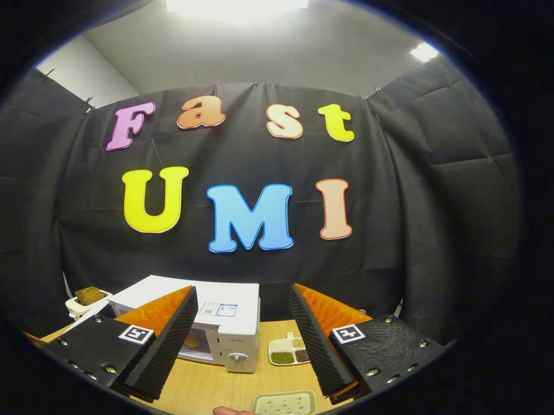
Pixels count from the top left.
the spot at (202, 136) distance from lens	67.9 cm.
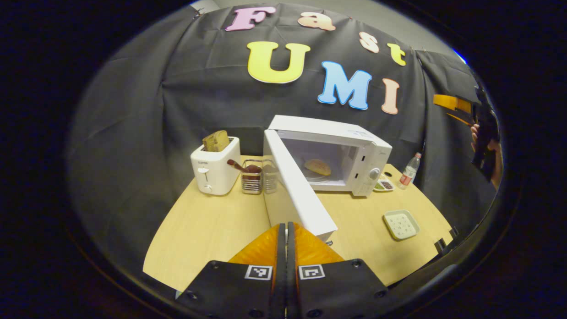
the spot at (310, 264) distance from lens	6.9 cm.
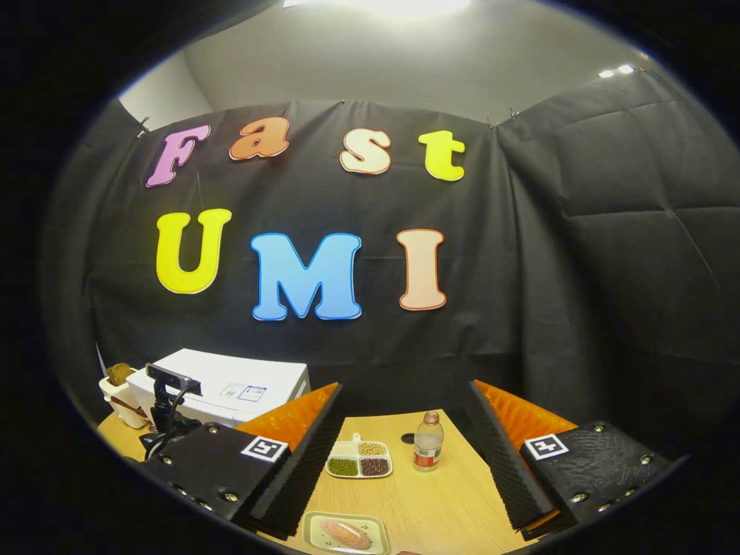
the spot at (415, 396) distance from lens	74.9 cm.
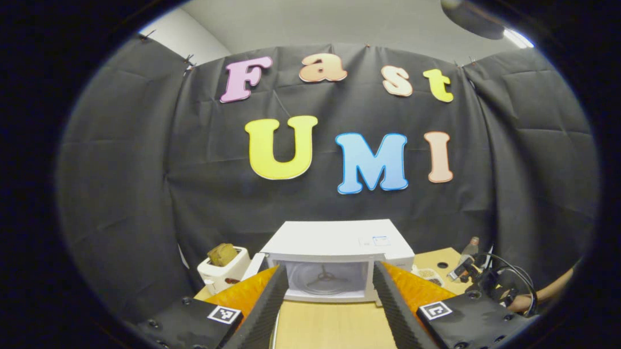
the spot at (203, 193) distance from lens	80.8 cm.
